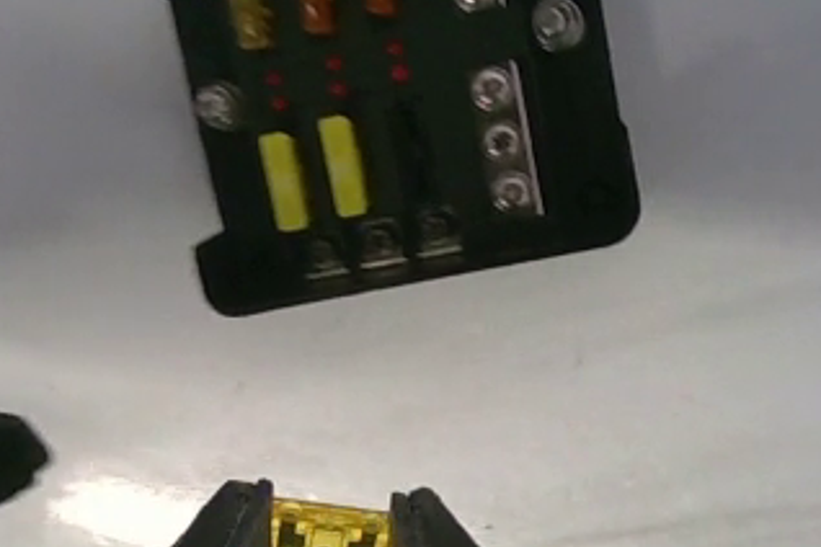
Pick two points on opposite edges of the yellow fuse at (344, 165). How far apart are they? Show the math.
Real size ≈ 1.8 cm
Edges: (334, 118), (355, 214)
Size in the image = √((355 − 334)² + (214 − 118)²) = 98 px
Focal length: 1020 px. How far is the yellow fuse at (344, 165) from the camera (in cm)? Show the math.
Depth = focal length × real size ÷ size in the image = 1020 × 1.8 ÷ 98 = 18.7 cm
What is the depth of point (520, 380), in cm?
22.9
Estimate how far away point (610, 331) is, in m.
0.221
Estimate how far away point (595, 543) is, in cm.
23.5
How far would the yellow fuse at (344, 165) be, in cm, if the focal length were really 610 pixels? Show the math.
Depth = focal length × real size ÷ size in the image = 610 × 1.8 ÷ 98 = 11.2 cm
